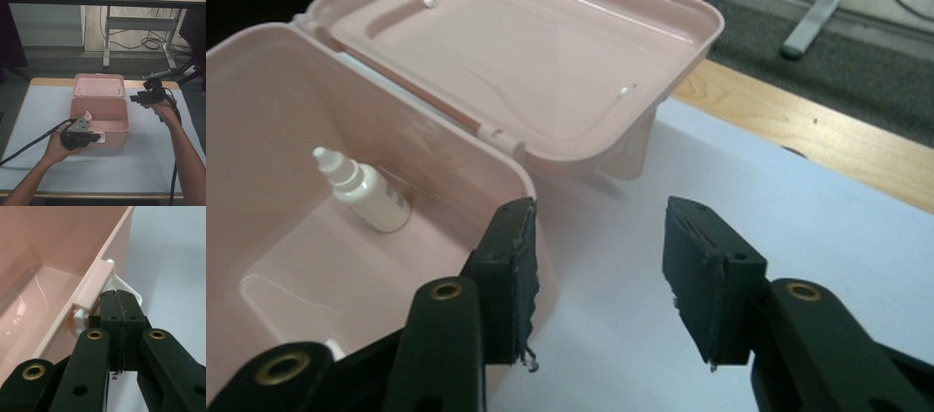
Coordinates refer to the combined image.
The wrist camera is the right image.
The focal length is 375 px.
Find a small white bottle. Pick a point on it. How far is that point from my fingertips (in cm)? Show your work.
Where the fingertips would meet: at (598, 227), depth ≈ 11.2 cm
Small white bottle: at (368, 193), depth ≈ 24.2 cm
Ahead = object depth - fingertip depth = 24.2 - 11.2 = 13.0 cm
Right of the fingertips ≈ -14.0 cm
Down from the fingertips ≈ -1.5 cm
Distance = √(ahead² + right² + down²) = √(13.0² + (-14.0)² + (-1.5)²) = 19.2 cm
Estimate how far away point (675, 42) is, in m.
0.232
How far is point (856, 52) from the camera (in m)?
1.177
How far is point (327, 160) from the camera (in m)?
0.219
